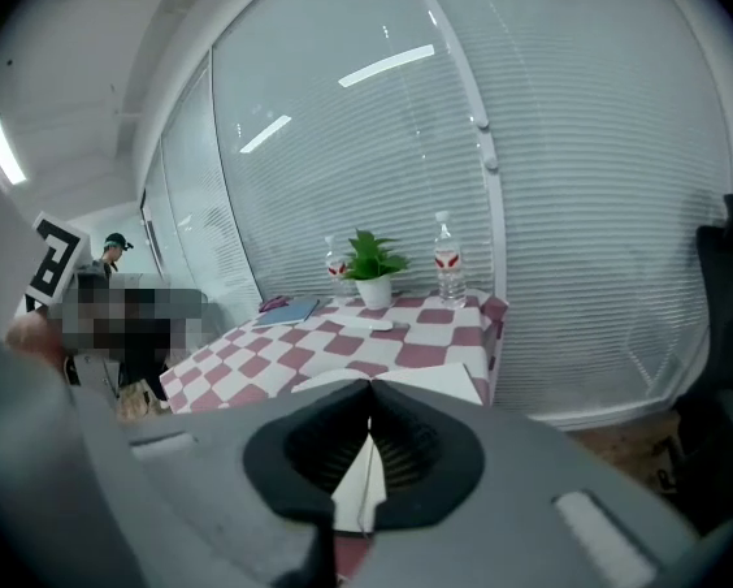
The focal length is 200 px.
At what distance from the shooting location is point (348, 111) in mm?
458

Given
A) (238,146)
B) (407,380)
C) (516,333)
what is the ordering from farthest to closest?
(238,146)
(516,333)
(407,380)

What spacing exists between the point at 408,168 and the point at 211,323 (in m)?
2.187

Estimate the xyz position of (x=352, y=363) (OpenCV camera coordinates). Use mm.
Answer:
(-26, 132, 360)

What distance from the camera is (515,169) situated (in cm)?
36.3

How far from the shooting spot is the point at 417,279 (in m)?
0.604

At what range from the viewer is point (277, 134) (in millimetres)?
580

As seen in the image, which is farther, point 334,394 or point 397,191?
point 397,191

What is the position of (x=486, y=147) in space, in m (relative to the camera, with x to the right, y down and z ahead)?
(0.292, -0.352, 0.358)

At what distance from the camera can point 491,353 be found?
0.538m

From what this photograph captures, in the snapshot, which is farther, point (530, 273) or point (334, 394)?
point (530, 273)

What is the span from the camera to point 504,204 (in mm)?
410

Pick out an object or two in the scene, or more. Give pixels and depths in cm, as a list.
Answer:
- notebook [442,381]: 25.9 cm

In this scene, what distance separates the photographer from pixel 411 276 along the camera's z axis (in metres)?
0.610

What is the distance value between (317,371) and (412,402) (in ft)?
1.041

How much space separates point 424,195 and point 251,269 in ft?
3.015

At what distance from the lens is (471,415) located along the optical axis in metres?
0.063

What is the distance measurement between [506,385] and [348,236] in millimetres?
812
